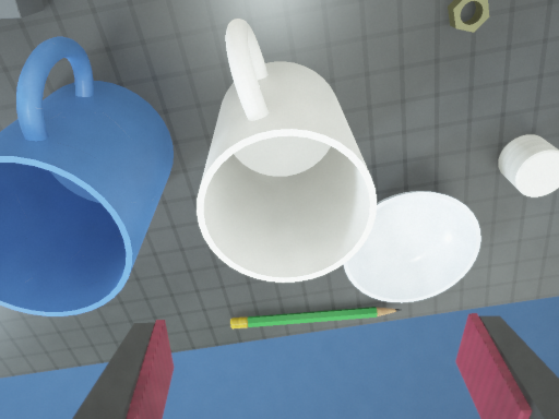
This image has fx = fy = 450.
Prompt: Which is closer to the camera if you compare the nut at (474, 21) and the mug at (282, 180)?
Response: The nut.

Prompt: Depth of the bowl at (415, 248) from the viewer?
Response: Approximately 351 millimetres.

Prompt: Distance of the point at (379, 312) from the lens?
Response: Approximately 382 millimetres.

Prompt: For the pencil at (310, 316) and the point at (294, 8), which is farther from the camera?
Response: The pencil at (310, 316).

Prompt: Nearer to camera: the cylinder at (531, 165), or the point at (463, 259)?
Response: The cylinder at (531, 165).

